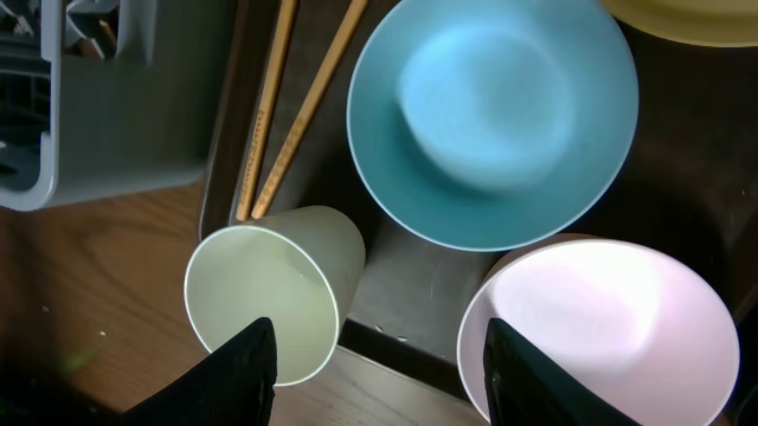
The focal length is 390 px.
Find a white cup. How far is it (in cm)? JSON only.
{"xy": [275, 268], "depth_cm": 23.3}
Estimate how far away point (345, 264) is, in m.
0.19
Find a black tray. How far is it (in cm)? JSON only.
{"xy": [678, 205], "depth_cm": 19.8}
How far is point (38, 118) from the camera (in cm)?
25.3
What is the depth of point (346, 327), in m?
0.26
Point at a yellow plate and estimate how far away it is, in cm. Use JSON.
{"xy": [706, 23], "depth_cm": 17.4}
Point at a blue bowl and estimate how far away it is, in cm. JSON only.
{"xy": [493, 95], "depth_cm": 20.4}
